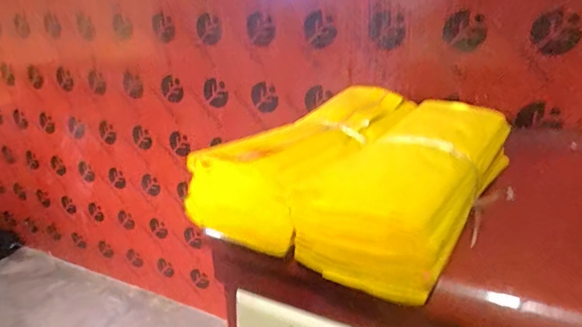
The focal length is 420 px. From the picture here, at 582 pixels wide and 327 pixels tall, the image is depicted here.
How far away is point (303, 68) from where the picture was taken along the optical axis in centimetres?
88.4

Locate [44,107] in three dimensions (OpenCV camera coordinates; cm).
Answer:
(-75.8, -17.3, 130.4)

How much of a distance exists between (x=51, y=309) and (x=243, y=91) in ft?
3.394

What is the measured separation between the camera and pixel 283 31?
0.889 metres

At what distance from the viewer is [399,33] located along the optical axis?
0.780 metres

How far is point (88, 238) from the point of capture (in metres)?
1.489

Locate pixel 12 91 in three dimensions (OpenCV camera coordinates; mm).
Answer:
(-895, -230, 1361)

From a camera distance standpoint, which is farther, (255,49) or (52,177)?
(52,177)

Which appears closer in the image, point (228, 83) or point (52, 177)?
point (228, 83)

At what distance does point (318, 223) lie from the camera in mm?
338

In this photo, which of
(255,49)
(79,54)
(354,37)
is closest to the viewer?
(354,37)

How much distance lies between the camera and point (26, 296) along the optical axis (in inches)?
56.88

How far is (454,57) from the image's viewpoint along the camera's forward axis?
748mm

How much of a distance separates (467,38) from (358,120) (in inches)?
13.27

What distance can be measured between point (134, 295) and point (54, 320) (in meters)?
0.251

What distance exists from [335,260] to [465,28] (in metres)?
0.554

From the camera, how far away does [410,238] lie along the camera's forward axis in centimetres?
30.2

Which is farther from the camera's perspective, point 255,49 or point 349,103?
point 255,49

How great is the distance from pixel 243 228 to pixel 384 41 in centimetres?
54.1

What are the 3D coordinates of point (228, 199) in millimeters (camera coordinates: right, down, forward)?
(-59, 34, 398)

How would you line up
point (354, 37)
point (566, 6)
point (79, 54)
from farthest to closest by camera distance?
point (79, 54) → point (354, 37) → point (566, 6)

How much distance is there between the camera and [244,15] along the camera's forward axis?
37.55 inches

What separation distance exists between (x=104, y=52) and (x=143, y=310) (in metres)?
0.812
